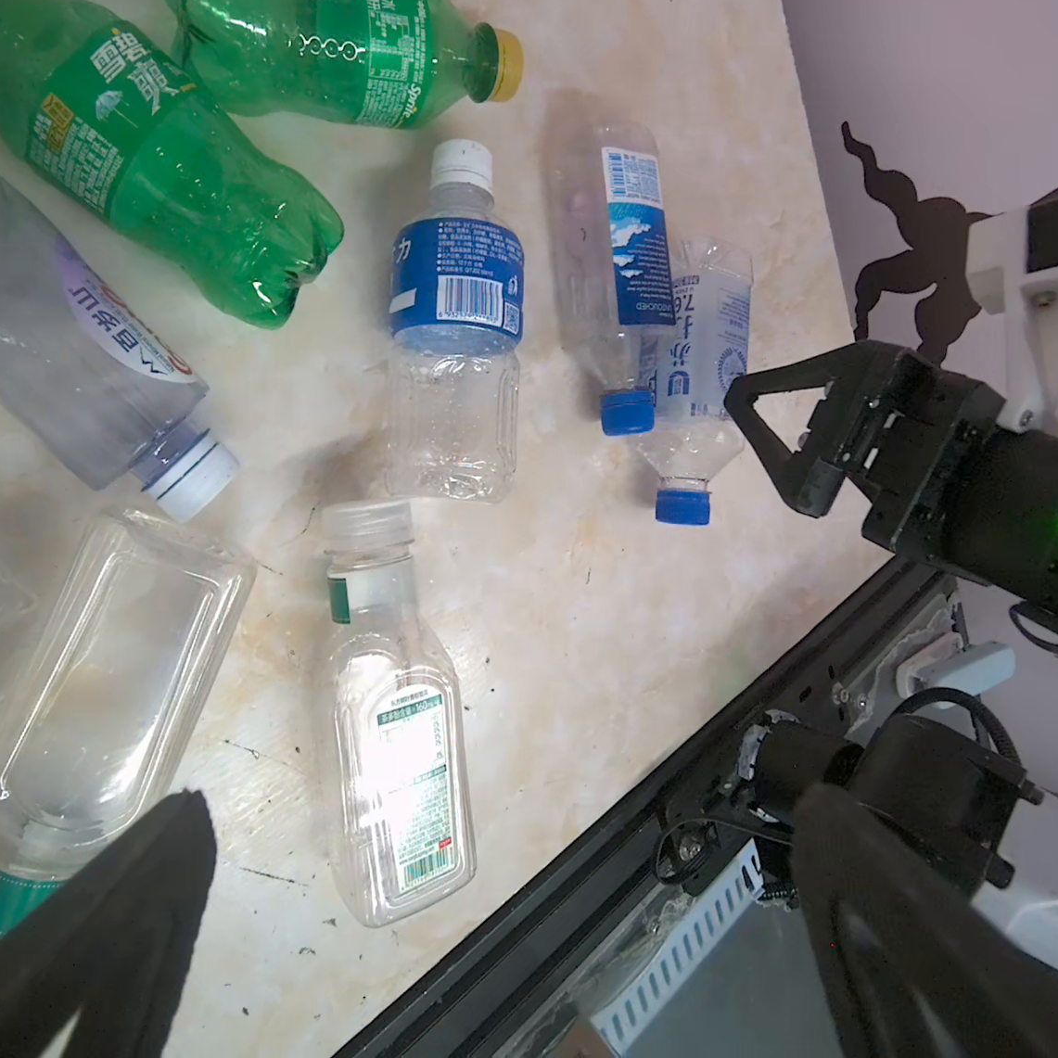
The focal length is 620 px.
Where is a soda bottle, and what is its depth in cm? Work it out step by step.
Location: (101, 113)
Endpoints: (39, 172), (152, 43)
Apparent size = √((152 − 39)² + (172 − 43)²) = 171 px
Real size ≈ 5.8 cm
Distance from the camera = focal length × real size ÷ apparent size = 620 × 5.8 ÷ 171 = 21.0 cm
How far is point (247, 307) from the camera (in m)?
0.243
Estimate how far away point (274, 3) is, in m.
0.243
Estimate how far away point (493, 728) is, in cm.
34.7
